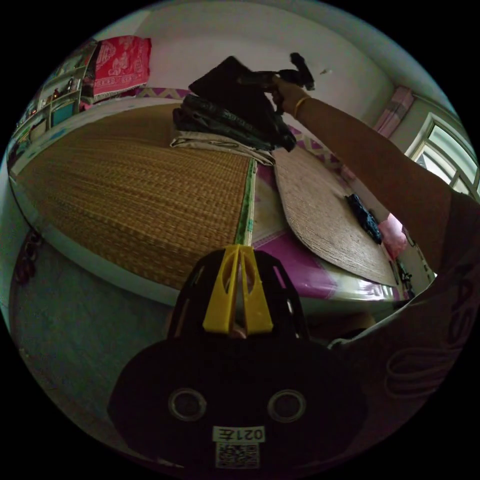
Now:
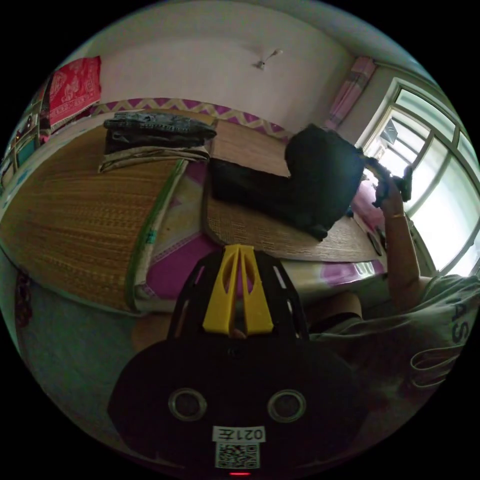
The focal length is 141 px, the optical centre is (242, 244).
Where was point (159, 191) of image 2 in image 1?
[244, 183]
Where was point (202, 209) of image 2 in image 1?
[280, 211]
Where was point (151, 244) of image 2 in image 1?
[250, 231]
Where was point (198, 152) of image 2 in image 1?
[266, 156]
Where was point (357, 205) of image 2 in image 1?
[383, 234]
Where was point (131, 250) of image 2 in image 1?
[233, 233]
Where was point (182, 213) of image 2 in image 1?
[265, 209]
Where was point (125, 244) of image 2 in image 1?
[225, 225]
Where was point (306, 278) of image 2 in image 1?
[353, 288]
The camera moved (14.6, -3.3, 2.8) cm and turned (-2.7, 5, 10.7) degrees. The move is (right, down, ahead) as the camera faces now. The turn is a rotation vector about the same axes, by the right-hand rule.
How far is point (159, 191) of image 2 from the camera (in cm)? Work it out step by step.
Match in image 1: (244, 183)
Lens distortion: too large to triangulate
Depth ≈ 28.7 cm
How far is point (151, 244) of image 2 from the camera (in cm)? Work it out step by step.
Match in image 1: (250, 231)
Lens distortion: too large to triangulate
Depth ≈ 21.8 cm
